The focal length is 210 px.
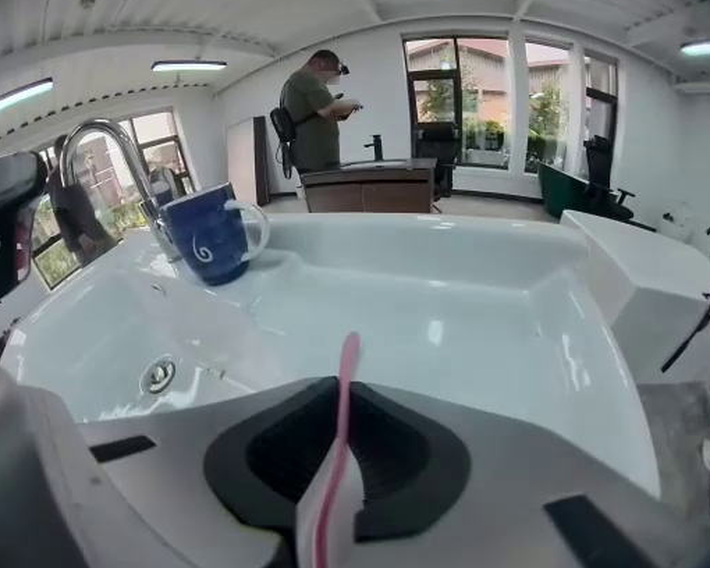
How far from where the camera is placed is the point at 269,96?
8.768 ft

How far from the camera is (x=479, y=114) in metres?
2.188

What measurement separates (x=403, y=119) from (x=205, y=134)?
3.652 m

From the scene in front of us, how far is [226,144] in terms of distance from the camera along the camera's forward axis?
135.90 inches

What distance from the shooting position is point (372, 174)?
3.317 feet

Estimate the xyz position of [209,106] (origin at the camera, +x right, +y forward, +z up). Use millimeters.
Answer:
(-2810, 2819, 3446)

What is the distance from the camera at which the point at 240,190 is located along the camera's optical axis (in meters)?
3.406

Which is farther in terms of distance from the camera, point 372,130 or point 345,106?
point 372,130

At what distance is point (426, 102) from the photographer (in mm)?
2326

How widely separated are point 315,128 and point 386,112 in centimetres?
207.1

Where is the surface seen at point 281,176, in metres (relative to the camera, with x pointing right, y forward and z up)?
(-1.360, 3.550, 2.017)

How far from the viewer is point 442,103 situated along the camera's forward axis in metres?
2.273

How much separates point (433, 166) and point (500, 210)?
6.308 feet

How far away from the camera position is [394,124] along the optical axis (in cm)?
257.6

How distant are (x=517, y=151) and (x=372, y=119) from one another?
2091 millimetres

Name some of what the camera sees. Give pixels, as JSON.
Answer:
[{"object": "blue cup", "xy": [219, 240]}, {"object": "drain", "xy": [158, 373]}, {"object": "pink toothbrush", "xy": [344, 404]}]

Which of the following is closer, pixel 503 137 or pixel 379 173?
pixel 379 173

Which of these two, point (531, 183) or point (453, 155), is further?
point (531, 183)
